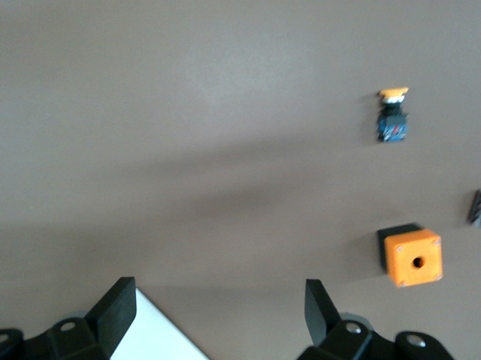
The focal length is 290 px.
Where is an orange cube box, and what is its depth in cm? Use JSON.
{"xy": [409, 247], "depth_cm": 46.3}
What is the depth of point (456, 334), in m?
0.578
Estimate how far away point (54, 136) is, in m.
0.471
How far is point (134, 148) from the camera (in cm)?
47.8
